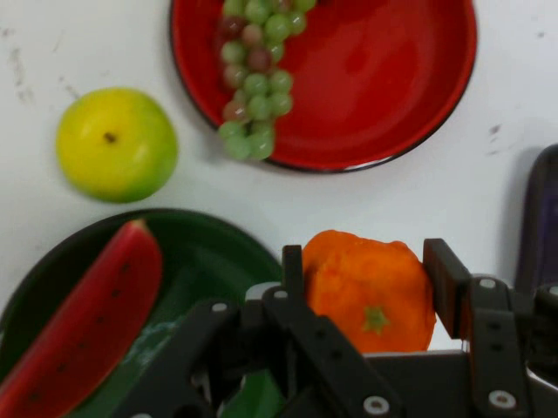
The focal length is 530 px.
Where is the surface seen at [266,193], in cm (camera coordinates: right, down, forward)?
(-1.1, -1.2, 41.7)

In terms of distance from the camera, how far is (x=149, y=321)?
0.389m

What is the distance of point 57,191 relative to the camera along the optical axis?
1.362 ft

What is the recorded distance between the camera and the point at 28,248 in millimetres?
405

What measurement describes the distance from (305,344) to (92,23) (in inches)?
16.44

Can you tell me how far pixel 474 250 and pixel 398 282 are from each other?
0.858 feet

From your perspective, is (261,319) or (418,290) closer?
(261,319)

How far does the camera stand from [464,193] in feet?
1.381

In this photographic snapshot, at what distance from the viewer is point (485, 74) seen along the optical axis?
17.44 inches

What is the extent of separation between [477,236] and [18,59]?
399 millimetres

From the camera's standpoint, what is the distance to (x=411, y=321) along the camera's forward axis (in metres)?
0.172

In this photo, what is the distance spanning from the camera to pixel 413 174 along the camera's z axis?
0.423m

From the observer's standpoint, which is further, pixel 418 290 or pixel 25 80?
pixel 25 80

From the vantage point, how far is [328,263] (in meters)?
0.179

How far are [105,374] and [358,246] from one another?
0.839 feet

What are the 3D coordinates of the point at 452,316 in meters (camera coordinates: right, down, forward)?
(0.052, 0.033, 0.161)

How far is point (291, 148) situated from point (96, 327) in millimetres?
191

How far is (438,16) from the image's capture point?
1.411ft

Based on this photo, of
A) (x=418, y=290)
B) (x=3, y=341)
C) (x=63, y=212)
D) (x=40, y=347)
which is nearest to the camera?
(x=418, y=290)

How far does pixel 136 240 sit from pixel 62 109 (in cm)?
16.6

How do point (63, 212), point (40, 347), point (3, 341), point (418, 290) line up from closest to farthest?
point (418, 290)
point (40, 347)
point (3, 341)
point (63, 212)

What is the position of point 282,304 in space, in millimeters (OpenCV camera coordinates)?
(1, 24, 134)
